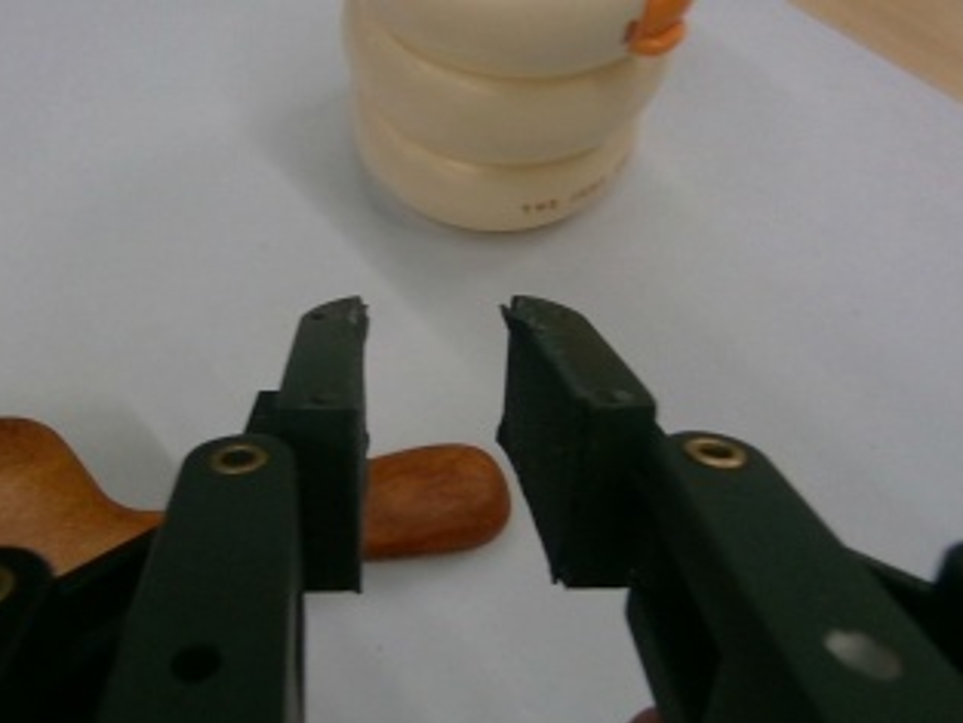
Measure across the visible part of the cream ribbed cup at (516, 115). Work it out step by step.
True size ≈ 9.2 cm
Edge pixels: (355, 115), (641, 115)
Apparent size = 641 − 355 = 286 px
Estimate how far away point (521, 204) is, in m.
0.21
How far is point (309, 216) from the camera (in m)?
0.24
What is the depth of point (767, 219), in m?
0.24
